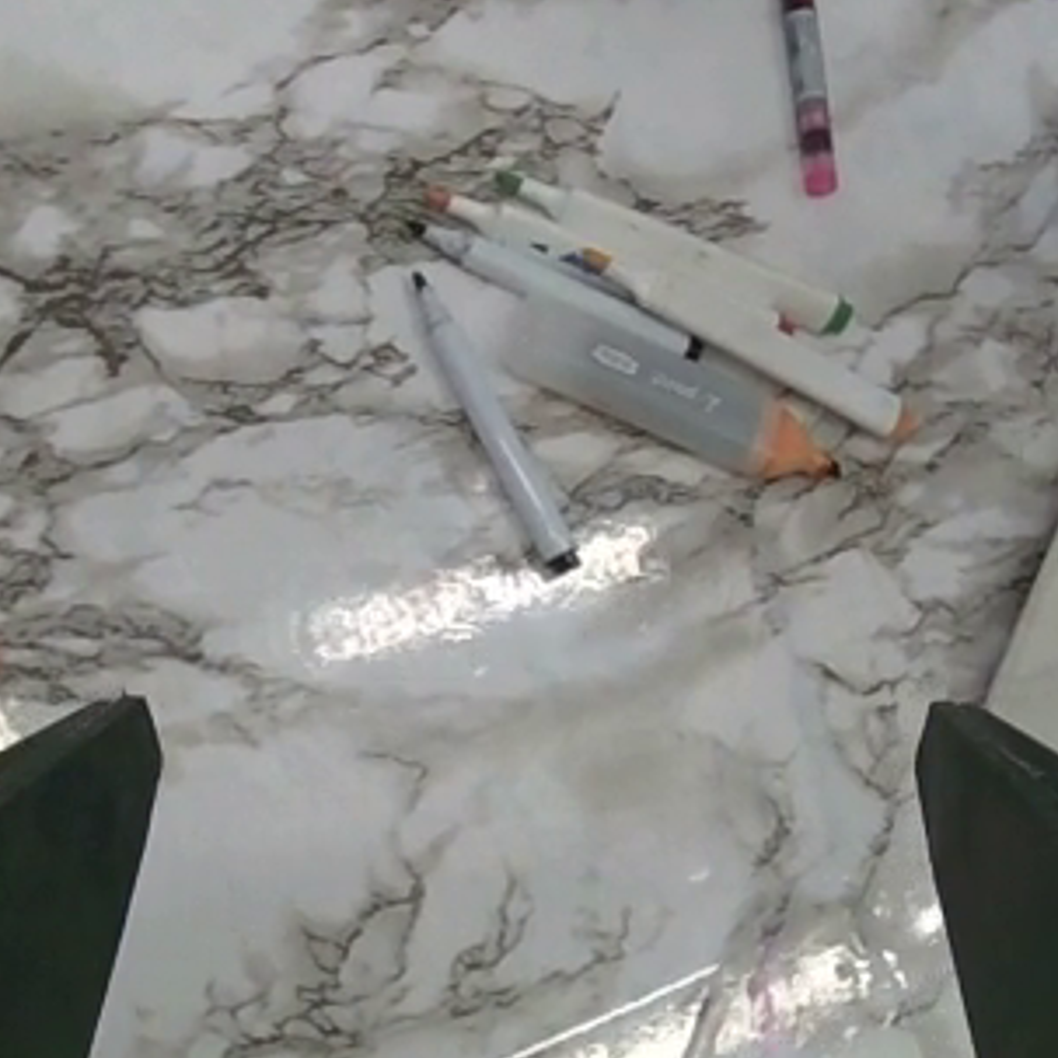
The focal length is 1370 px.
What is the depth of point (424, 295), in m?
0.358
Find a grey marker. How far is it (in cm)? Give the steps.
Location: (525, 480)
Endpoints: (420, 274), (569, 567)
Apparent span = √((569 - 420)² + (567 - 274)²) = 329 px
Physical span ≈ 8.6 cm
Distance from the camera = focal length × physical span / apparent span = 1370 × 8.6 / 329 = 35.8 cm
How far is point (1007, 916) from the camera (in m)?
0.119
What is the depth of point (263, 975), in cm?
31.2
